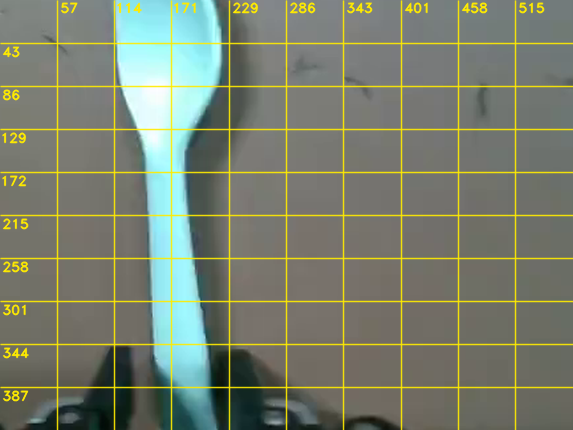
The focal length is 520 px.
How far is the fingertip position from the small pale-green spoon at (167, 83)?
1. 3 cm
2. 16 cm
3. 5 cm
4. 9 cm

4. 9 cm

